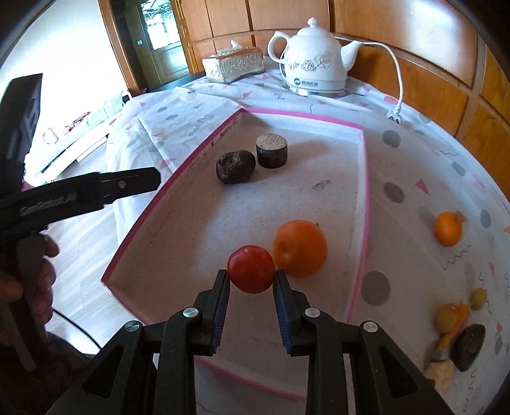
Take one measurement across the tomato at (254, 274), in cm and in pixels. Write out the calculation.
Actual size ≈ 3.0 cm
Edge pixels: (240, 247), (263, 292)
Apparent size = sqrt((263 - 240)^2 + (292 - 247)^2) = 51 px
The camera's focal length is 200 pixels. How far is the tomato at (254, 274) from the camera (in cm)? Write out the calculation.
Distance from the camera = focal length * actual size / apparent size = 200 * 3.0 / 51 = 11.8 cm
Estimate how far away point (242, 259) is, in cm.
11.0
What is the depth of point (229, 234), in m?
0.175
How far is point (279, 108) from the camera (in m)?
0.311
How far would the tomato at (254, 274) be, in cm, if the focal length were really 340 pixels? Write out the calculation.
Distance from the camera = focal length * actual size / apparent size = 340 * 3.0 / 51 = 20.0 cm
